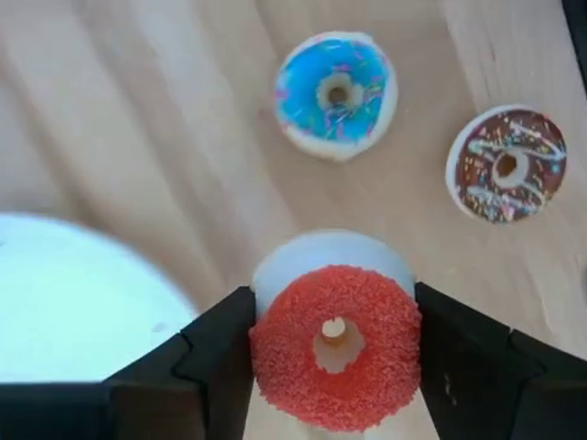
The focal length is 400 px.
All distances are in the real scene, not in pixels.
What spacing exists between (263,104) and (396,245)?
0.09 metres

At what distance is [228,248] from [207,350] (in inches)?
4.90

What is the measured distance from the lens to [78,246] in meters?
0.18

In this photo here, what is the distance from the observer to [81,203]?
18.8 cm

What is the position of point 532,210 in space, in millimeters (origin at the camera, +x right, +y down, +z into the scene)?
(99, -4, 164)

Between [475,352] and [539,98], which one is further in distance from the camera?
[539,98]

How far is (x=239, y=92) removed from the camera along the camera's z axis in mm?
173

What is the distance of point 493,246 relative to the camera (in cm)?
18.8

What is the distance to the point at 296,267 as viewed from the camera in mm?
85

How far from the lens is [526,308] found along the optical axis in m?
0.20

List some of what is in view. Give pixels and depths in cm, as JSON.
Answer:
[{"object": "small red donut", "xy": [335, 345], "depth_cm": 9.1}]

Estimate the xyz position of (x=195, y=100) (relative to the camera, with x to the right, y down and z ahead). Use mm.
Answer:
(-44, -53, 174)

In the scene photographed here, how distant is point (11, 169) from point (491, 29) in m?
0.22

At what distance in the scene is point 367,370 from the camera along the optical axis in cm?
8.5

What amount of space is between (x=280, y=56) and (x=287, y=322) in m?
0.12

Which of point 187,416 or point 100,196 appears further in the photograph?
point 100,196

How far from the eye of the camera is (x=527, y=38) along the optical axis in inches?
6.47

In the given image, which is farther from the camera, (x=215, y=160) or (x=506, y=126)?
(x=215, y=160)
